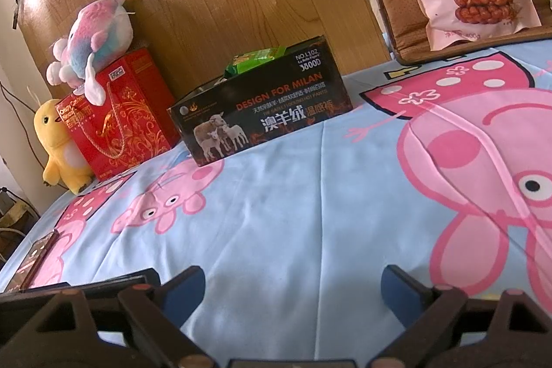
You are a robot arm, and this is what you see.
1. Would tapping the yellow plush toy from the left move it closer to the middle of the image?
yes
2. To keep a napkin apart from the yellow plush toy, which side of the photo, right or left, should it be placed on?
right
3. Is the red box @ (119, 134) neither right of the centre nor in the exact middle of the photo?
yes
